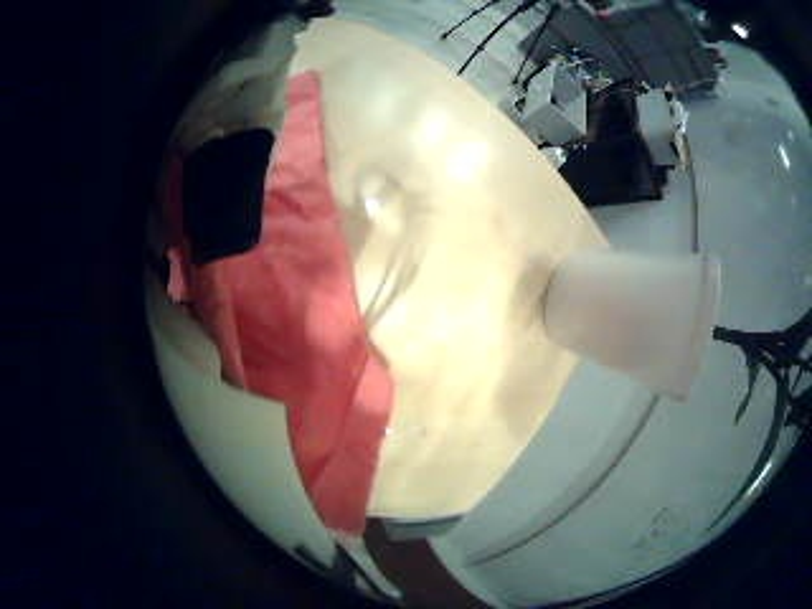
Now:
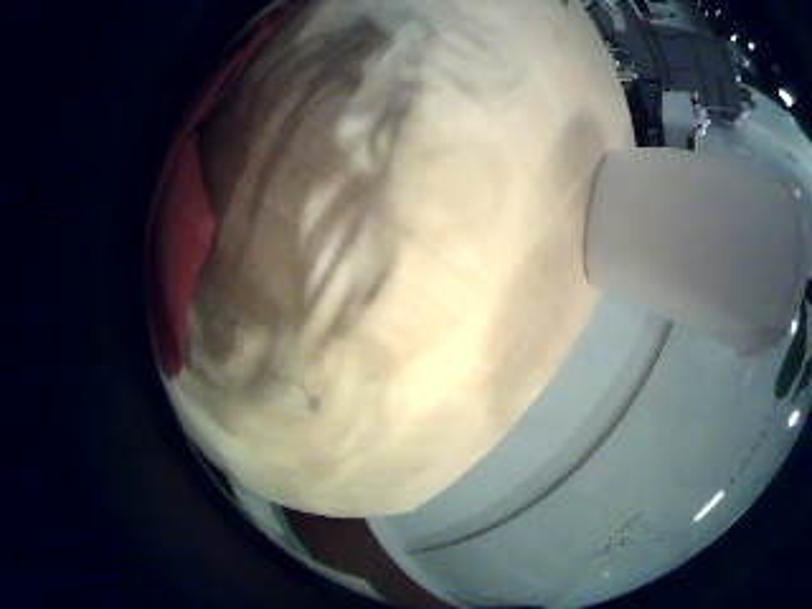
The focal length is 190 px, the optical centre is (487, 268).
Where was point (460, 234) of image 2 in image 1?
[470, 364]
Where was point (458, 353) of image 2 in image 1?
[480, 402]
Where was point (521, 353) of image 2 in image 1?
[518, 396]
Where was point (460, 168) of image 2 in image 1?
[463, 344]
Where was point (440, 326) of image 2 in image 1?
[469, 394]
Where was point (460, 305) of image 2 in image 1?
[476, 385]
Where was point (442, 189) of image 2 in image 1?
[459, 354]
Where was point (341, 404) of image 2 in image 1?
[432, 430]
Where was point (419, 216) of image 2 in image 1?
[454, 365]
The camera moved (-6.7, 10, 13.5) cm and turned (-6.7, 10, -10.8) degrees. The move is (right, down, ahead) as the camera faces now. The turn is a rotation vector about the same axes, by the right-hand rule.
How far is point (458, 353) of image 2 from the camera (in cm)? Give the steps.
Match in image 1: (480, 402)
Lens distortion: too large to triangulate
Estimated depth ≈ 11.4 cm
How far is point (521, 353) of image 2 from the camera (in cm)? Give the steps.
Match in image 1: (518, 396)
Lens distortion: too large to triangulate
Estimated depth ≈ 16.3 cm
